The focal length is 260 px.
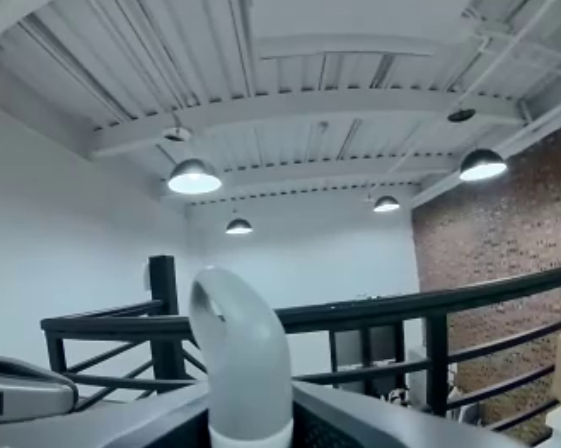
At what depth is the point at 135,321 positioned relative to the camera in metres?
0.74

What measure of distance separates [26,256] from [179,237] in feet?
11.58

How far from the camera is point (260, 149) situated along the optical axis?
3.88 m

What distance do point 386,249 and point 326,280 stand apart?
1635mm

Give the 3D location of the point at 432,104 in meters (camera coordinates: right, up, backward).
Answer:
(1.719, 1.379, -2.625)

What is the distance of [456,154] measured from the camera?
4.49m

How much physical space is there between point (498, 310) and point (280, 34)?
4.72m

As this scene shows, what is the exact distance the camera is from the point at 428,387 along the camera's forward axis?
0.71 metres

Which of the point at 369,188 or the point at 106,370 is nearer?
the point at 106,370

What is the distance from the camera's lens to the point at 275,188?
18.711 feet

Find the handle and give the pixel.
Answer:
(241, 387)

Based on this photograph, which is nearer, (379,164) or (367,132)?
(367,132)

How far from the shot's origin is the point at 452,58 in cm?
216.3

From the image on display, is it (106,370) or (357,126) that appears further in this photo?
(357,126)

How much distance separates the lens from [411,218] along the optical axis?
611.2 centimetres

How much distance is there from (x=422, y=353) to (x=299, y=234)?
400.0 centimetres

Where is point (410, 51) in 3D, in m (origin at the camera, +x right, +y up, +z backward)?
(1.017, 1.363, -1.751)

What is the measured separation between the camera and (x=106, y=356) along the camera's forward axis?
40.20 inches
